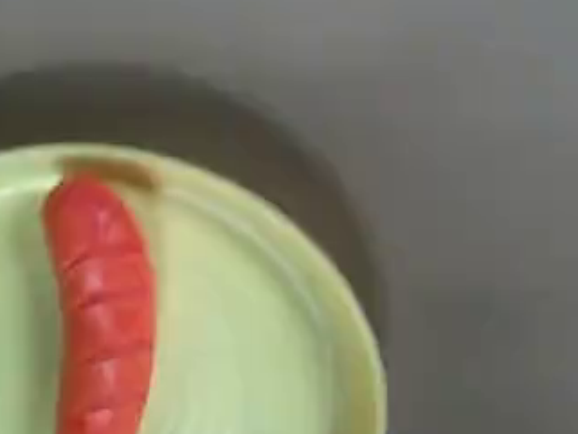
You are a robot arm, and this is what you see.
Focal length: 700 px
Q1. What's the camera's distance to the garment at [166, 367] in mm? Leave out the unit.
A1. can't see any garment

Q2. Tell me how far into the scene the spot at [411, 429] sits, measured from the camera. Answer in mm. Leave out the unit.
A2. 248

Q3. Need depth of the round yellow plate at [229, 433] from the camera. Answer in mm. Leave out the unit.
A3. 239

